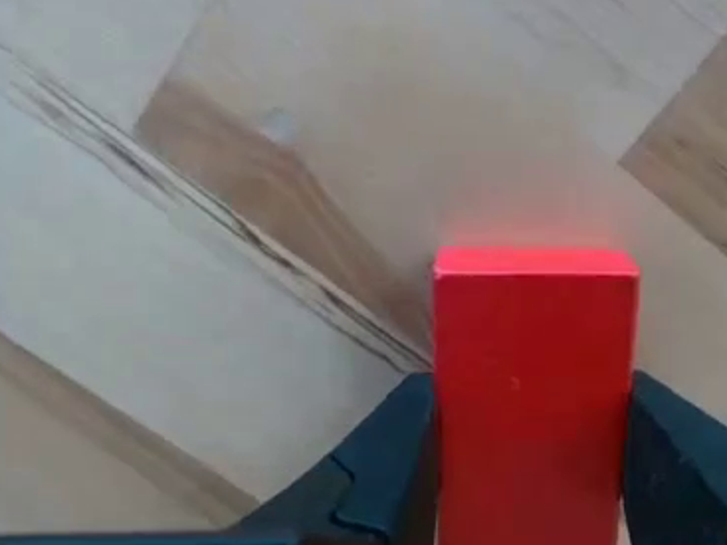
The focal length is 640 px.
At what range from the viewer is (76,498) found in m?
0.113

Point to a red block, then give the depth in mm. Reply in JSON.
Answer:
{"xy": [533, 389], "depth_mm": 88}

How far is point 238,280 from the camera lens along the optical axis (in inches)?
3.99

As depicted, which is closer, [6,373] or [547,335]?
[547,335]

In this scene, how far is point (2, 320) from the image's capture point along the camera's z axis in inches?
4.20

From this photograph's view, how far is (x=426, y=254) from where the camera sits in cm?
9.6

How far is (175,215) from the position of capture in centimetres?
10.0

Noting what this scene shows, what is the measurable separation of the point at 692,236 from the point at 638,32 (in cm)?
3.0

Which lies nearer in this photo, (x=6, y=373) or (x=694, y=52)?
(x=694, y=52)

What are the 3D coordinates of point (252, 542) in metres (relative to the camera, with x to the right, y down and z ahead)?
(-0.006, 0.015, 0.037)

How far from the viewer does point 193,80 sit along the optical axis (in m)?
0.094

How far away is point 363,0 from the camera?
0.088 meters

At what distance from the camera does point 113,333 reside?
0.106 metres

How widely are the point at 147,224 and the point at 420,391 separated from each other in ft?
0.155

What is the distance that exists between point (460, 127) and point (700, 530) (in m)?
0.059

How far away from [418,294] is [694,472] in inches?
1.84

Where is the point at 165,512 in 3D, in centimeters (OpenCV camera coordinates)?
(-3.3, 4.0, 11.2)
